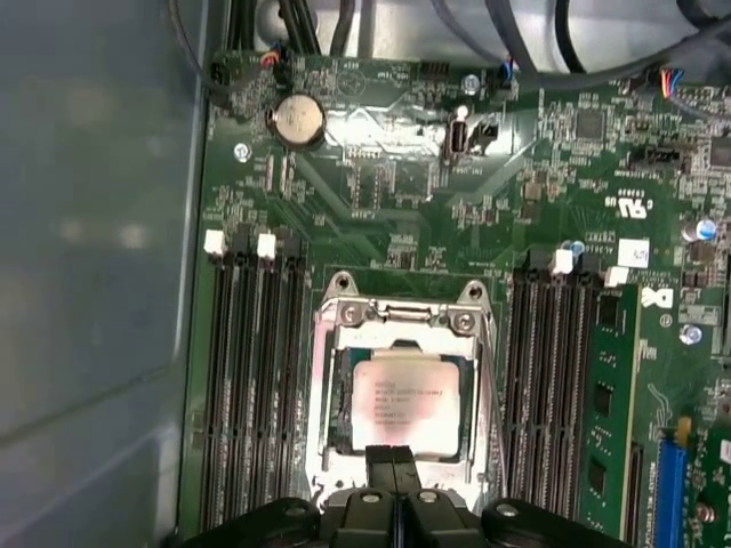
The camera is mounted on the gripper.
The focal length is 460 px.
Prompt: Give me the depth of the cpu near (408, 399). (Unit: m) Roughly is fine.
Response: About 0.18 metres

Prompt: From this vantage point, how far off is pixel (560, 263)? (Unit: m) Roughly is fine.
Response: About 0.17 metres

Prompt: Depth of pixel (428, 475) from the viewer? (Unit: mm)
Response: About 175 millimetres

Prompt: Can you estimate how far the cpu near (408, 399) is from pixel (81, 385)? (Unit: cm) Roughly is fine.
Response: About 11 centimetres

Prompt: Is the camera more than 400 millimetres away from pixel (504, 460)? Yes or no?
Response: No

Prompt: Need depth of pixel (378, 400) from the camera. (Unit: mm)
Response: About 183 millimetres

